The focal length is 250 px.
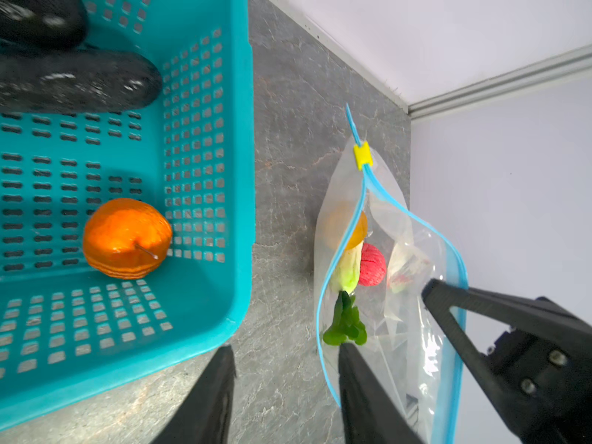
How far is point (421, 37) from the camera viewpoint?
455 mm

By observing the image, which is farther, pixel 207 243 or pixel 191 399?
pixel 207 243

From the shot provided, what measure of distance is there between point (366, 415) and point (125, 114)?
0.26m

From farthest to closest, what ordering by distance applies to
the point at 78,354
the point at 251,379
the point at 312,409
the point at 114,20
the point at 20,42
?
the point at 312,409, the point at 251,379, the point at 114,20, the point at 20,42, the point at 78,354

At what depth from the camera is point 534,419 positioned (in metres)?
0.14

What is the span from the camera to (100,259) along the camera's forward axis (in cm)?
17.3

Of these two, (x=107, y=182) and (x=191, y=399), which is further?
(x=107, y=182)

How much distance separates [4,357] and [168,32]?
23.0 cm

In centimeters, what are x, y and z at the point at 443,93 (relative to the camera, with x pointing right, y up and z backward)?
(36.0, 29.7, -63.3)

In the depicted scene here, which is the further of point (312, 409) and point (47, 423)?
point (312, 409)

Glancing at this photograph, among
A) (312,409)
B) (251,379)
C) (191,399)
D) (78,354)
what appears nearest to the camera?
(191,399)

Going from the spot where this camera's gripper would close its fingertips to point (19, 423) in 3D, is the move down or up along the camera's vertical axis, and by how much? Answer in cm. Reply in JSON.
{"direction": "down", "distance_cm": 3.0}

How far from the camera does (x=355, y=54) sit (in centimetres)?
48.9

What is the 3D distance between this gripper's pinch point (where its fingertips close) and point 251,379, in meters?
0.26

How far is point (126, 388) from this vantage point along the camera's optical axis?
21.5 cm

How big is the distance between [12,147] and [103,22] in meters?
0.12

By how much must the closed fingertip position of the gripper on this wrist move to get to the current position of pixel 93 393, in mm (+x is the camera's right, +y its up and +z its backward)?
(-92, -28, -22)

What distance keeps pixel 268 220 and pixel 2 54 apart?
0.26m

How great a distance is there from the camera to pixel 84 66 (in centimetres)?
16.8

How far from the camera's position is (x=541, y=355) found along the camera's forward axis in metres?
0.15

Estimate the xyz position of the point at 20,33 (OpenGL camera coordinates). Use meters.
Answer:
(-0.184, 0.118, -0.155)

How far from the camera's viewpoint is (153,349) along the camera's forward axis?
0.452ft

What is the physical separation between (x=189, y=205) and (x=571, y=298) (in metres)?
0.69

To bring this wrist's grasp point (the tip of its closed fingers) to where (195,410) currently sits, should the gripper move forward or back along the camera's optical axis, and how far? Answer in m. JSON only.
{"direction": "back", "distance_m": 0.032}

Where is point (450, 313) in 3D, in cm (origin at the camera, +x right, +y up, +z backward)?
(9.6, -5.3, -16.3)

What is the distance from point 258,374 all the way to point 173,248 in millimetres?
198

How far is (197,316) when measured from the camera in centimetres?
16.9
